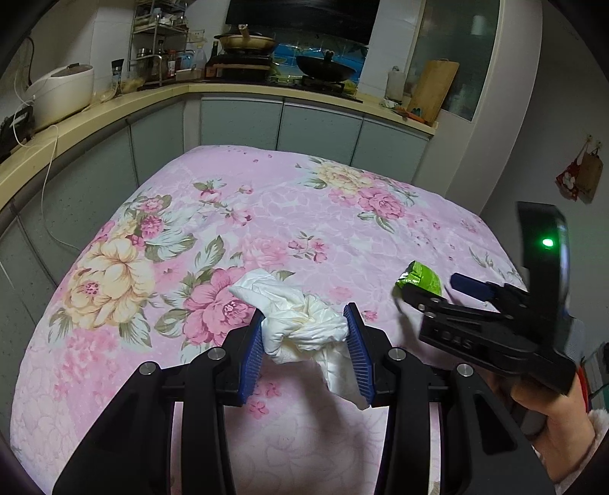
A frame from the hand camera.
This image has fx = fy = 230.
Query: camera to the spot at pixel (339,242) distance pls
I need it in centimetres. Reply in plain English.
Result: 26.0 cm.
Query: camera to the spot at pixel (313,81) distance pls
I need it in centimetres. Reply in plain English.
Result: 99.7 cm.
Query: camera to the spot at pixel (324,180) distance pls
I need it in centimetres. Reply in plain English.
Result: 35.3 cm.
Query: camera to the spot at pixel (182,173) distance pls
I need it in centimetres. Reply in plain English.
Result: 29.3 cm.
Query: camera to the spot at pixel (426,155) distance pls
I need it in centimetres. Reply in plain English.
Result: 102.3 cm.
